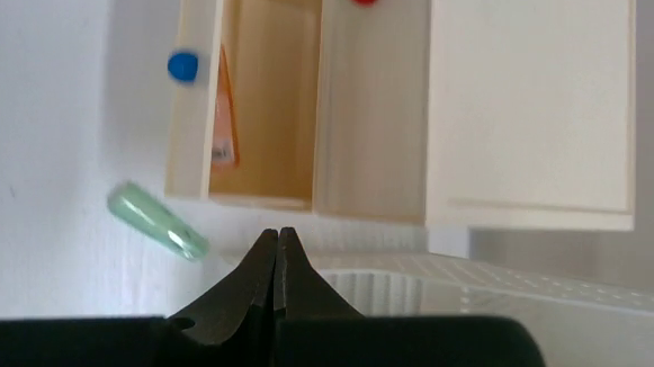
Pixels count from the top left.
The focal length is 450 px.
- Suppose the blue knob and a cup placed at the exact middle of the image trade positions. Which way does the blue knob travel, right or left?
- right
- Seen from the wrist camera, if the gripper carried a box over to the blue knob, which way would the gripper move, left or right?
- left
